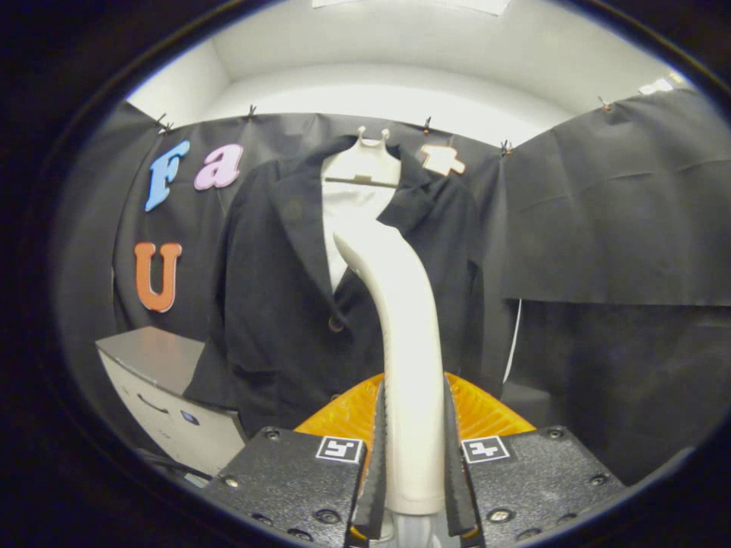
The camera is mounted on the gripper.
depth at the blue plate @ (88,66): blue plate not visible
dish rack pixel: can't see any dish rack
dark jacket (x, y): (283,304)
